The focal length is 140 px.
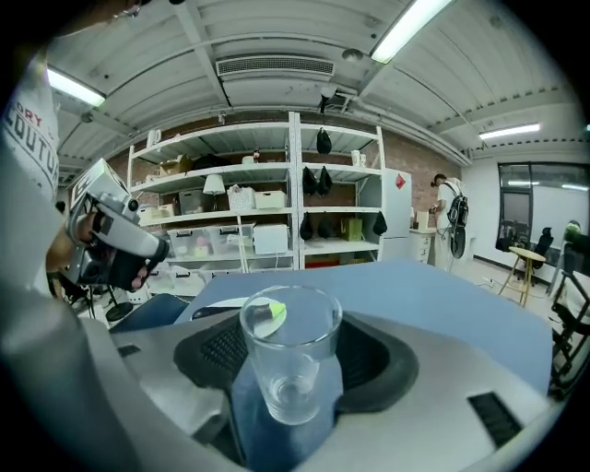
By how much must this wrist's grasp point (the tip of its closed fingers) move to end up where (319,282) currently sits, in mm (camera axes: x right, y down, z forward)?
(75, 62, 267)

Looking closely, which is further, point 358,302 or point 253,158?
point 253,158

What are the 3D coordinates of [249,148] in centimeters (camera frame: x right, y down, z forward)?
(-57.9, -118.1, 154.2)

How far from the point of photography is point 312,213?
1.852 metres

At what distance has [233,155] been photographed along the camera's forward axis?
158.7 cm

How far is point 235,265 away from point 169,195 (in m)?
1.554

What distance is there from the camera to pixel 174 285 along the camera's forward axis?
47.49 inches

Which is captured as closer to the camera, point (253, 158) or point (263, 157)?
point (253, 158)

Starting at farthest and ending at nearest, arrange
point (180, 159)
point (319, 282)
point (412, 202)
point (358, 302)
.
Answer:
point (412, 202)
point (180, 159)
point (319, 282)
point (358, 302)

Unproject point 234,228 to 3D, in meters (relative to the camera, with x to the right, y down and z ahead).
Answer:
(-0.517, -0.111, 1.139)

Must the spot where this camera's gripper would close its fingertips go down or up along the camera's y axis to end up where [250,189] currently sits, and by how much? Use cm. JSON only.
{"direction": "up", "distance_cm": 55.4}

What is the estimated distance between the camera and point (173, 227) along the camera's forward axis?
163.3 cm

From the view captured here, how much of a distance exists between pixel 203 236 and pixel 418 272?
1.494 metres

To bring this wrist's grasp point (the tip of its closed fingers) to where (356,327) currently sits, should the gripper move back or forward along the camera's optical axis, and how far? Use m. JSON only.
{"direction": "back", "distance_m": 0.050}

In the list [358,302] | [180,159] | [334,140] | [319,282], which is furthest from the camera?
[334,140]

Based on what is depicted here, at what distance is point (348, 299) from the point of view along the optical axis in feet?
0.954

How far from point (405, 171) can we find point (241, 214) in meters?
2.778

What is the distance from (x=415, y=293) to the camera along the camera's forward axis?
0.900ft

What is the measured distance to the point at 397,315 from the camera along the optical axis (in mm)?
217

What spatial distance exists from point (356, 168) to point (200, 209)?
63.76 inches

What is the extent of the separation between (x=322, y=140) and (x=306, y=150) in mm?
638

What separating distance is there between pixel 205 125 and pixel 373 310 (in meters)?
2.631

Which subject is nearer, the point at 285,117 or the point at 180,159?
the point at 180,159

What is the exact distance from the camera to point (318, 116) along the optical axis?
1.618 meters

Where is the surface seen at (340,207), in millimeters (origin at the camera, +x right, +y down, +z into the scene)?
(460, -333, 1335)

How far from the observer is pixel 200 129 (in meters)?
1.468

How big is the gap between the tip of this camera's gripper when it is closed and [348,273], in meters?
0.365
